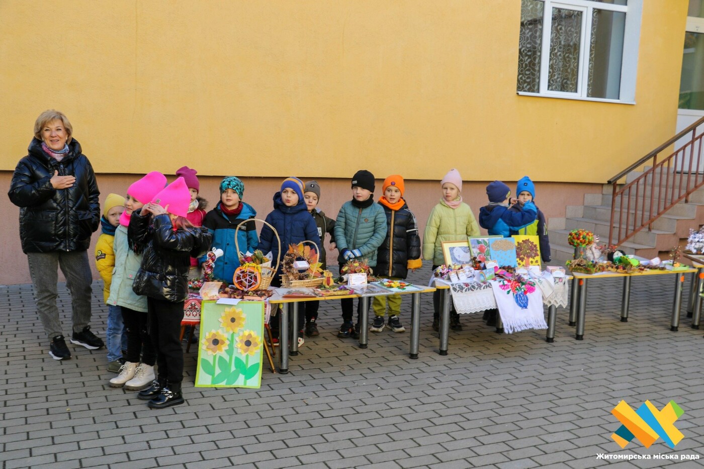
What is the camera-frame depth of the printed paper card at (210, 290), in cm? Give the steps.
Edge pixels: (199, 290), (219, 290)
Real span parallel to the image plane ≈ 16.2 cm
Span in pixels = 219 − 199 = 20 px
Focal length ≈ 640 px
Depth = focal length × real span ÷ span in pixels = 640 × 16.2 ÷ 20 = 518.4 cm
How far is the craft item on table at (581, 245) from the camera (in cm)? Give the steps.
Edge pixels: (578, 229), (578, 258)
Real span parallel to the image plane ≈ 31.1 cm
Span in pixels = 258 − 229 = 29 px
Depth = focal length × real span ÷ span in pixels = 640 × 31.1 ÷ 29 = 686.3 cm
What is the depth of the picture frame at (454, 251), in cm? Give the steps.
Edge pixels: (443, 253), (470, 253)
Real span parallel to the image plane ≈ 27.4 cm
Span in pixels = 470 − 443 = 27 px
Depth = focal length × real span ÷ span in pixels = 640 × 27.4 ÷ 27 = 649.5 cm
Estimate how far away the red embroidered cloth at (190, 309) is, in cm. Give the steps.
Edge pixels: (194, 293), (190, 325)
Real span parallel to the image plane ≈ 26.4 cm
Span in pixels = √((194 − 190)² + (325 − 293)²) = 32 px
Depth = focal length × real span ÷ span in pixels = 640 × 26.4 ÷ 32 = 528.0 cm
